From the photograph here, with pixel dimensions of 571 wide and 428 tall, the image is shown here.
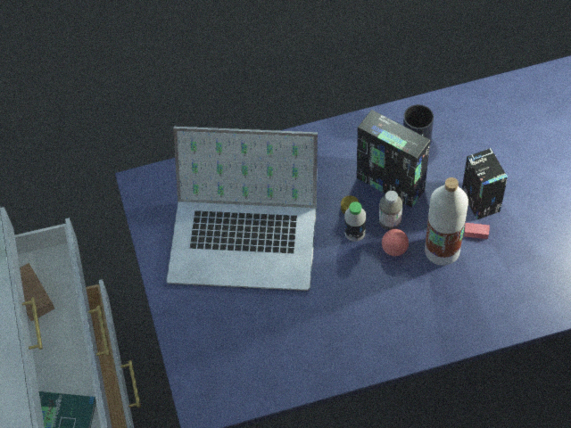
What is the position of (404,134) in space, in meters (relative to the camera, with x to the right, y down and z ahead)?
(0.290, -0.194, 3.017)

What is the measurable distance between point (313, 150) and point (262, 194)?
189 mm

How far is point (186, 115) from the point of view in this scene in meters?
4.336

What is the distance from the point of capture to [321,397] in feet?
9.564

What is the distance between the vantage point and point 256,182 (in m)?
3.144

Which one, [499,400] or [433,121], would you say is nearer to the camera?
[433,121]

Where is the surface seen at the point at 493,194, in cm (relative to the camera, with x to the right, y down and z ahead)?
(51.6, -4.7, 307.0)

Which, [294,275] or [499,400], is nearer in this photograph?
[294,275]

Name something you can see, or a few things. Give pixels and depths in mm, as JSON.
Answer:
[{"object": "ball", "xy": [394, 242], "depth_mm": 3052}, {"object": "box", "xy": [484, 183], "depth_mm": 3014}]

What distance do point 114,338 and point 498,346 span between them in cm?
132.2

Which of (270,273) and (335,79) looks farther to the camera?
(335,79)

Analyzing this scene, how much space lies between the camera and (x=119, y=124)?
14.198ft

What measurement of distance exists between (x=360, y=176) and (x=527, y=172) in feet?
1.422

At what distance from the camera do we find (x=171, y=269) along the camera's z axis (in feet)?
10.155

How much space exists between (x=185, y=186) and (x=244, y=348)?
0.461 m

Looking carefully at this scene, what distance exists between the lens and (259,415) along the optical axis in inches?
114.09

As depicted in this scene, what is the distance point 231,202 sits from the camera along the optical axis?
318.6 cm

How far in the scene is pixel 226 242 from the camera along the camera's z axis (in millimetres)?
3130
